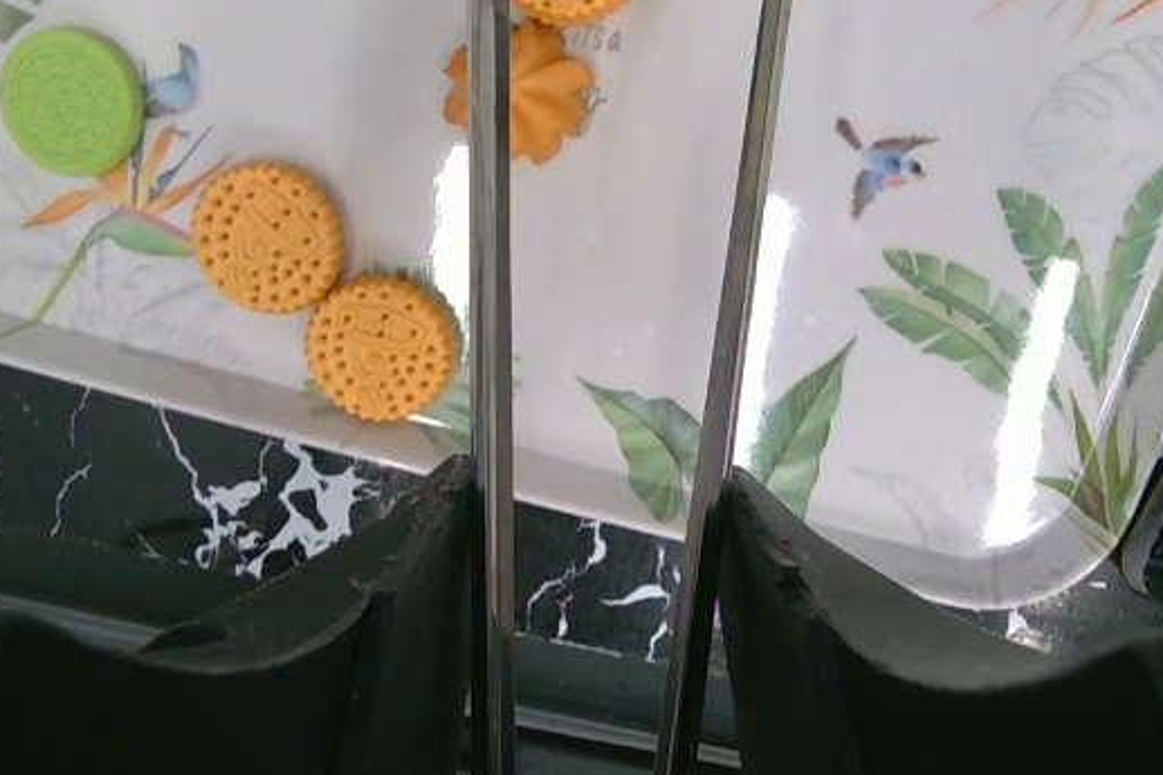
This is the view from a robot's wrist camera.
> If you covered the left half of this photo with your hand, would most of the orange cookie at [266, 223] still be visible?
no
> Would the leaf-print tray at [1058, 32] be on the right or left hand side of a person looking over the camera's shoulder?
right
